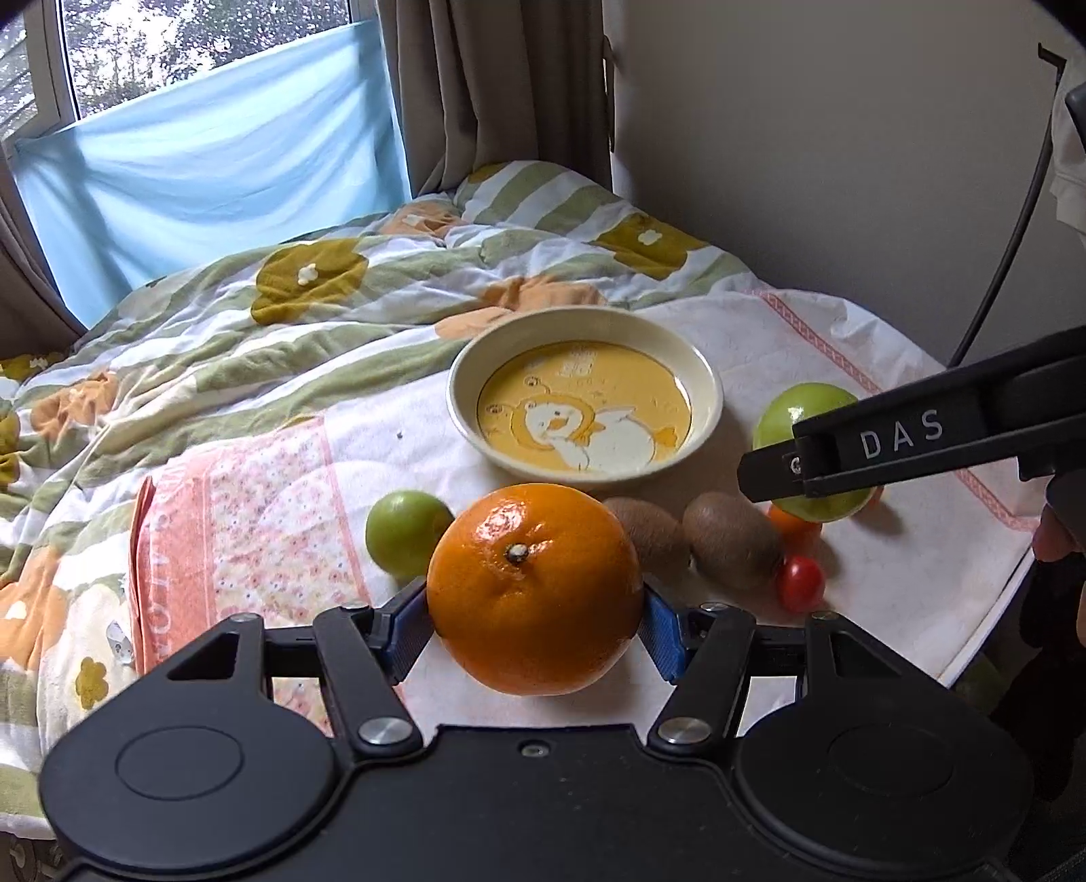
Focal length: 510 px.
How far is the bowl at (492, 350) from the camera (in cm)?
36.9
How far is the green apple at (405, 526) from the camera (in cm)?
28.7
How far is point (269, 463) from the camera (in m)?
0.369
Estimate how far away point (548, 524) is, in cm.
12.5
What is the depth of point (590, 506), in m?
0.132
